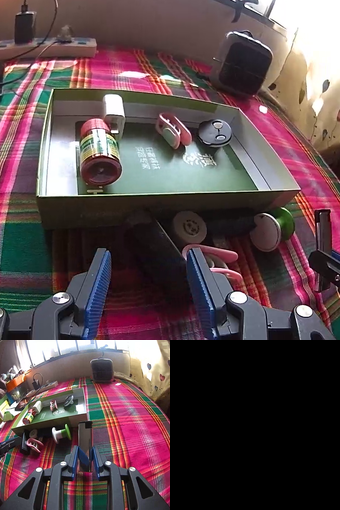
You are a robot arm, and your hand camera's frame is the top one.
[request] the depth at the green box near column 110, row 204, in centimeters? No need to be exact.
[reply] I'd say 14 cm.
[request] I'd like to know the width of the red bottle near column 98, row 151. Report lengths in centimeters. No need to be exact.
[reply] That'd be about 3 cm.
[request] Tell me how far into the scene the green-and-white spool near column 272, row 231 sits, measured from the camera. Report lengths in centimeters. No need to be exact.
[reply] The depth is 17 cm.
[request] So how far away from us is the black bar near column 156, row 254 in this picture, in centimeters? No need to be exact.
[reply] Maybe 14 cm.
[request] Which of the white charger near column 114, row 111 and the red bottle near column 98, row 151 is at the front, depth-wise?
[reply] The red bottle is the nearer one.
